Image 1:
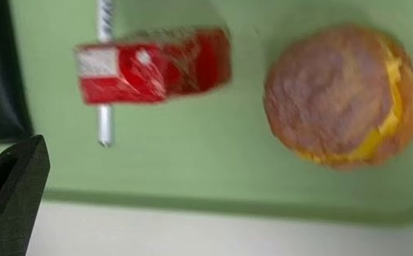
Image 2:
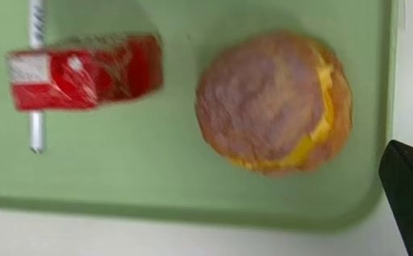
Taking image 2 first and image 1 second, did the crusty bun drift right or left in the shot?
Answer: right
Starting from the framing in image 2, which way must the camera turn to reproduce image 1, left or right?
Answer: left
